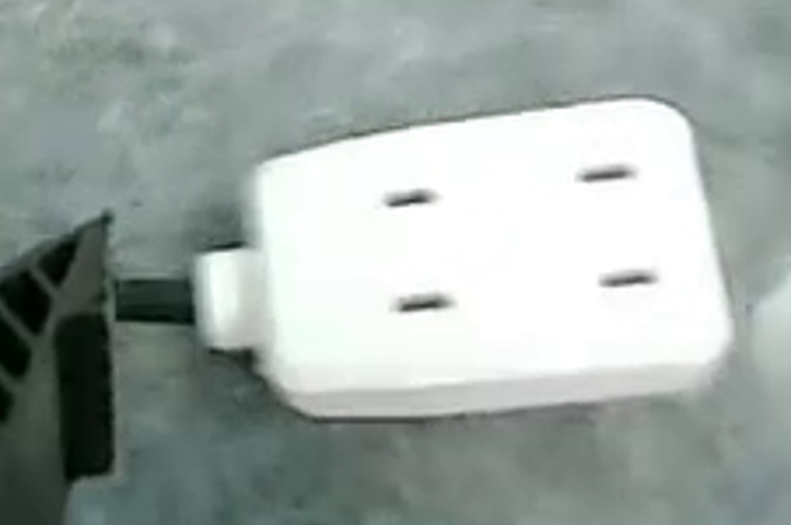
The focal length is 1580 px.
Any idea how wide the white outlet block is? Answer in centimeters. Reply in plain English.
In reality, the white outlet block is 3.2 centimetres wide.
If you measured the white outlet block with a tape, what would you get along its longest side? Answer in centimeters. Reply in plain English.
The longest measurement of the white outlet block is around 5.8 centimetres.
